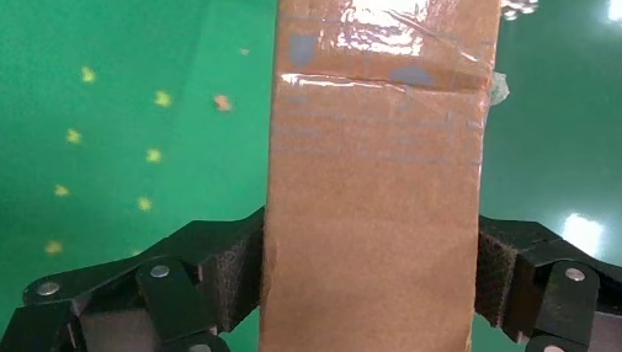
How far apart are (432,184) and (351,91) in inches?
1.14

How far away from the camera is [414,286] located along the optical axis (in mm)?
128

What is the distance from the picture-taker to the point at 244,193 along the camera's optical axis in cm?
49.2

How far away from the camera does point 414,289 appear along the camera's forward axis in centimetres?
12.8

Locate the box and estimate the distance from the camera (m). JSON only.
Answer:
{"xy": [376, 197], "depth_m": 0.127}

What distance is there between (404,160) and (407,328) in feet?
0.13

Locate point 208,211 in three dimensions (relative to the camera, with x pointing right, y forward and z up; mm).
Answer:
(-91, 483, -31)

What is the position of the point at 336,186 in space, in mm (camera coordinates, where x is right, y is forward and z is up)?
(6, 126, -2)

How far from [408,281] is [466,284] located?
0.01 metres

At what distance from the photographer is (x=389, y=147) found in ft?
0.41

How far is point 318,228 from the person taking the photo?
0.13 meters

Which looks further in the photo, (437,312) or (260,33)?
(260,33)

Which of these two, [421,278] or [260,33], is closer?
[421,278]

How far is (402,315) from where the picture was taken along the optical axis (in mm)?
129

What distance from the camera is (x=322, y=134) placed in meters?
0.12

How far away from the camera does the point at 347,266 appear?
128 millimetres

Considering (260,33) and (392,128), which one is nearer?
(392,128)

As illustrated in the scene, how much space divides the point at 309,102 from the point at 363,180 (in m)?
0.02
